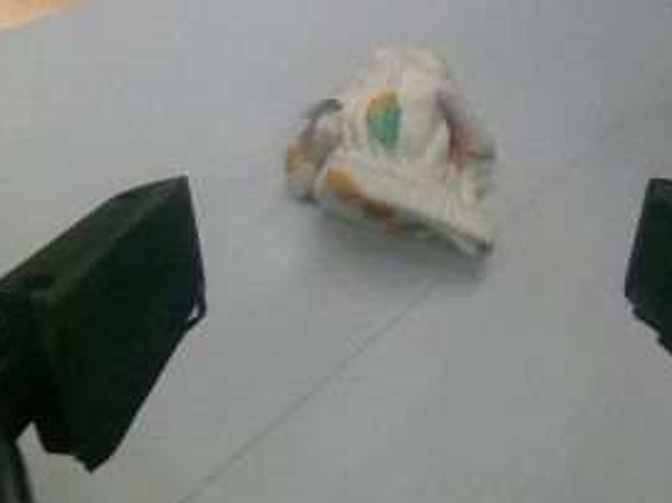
how wide the cloth at (390, 152) is? I need it in millimetres. Use a full sentence.
Answer: Width-wise, the cloth at (390, 152) comes in at 101 millimeters.
